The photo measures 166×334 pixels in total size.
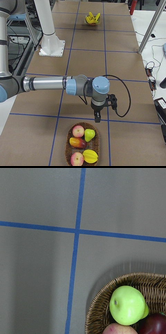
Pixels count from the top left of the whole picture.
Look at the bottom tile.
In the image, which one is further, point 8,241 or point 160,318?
point 8,241

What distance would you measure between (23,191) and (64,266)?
18.9 centimetres

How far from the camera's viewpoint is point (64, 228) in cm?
36.0

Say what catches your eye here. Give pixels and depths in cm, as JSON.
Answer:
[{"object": "basket", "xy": [98, 303], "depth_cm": 33.6}]

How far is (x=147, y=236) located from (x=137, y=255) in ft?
0.161

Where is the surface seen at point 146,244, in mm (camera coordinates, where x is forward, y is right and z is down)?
(366, 148, -15)

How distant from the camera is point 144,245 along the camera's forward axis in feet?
1.200

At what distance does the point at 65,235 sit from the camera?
36.1cm

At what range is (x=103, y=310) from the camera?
354mm

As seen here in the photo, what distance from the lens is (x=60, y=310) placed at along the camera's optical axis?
36.5 cm

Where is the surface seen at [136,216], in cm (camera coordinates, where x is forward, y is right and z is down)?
(36.4, 12.4, -7.9)

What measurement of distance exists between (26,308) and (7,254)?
128mm

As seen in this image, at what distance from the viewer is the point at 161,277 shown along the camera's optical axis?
1.068 ft

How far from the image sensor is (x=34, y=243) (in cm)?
36.0

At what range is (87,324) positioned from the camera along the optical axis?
328 mm

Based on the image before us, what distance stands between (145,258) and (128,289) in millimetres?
95

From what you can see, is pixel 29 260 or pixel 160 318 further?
pixel 29 260
